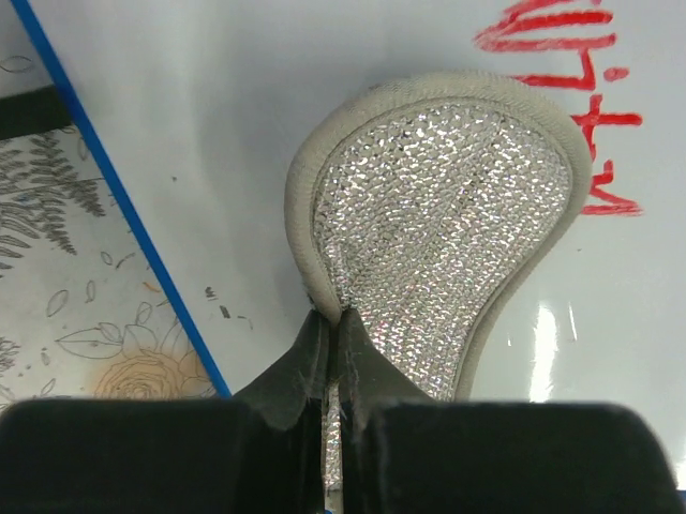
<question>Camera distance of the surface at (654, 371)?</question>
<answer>The camera is 17.2 centimetres from the surface at (654, 371).</answer>
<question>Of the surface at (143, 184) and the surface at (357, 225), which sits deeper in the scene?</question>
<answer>That's the surface at (143, 184).</answer>
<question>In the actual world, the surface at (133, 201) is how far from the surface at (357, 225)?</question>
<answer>Roughly 9.6 centimetres.</answer>
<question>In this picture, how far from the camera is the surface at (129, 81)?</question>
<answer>Close to 15.4 centimetres.</answer>
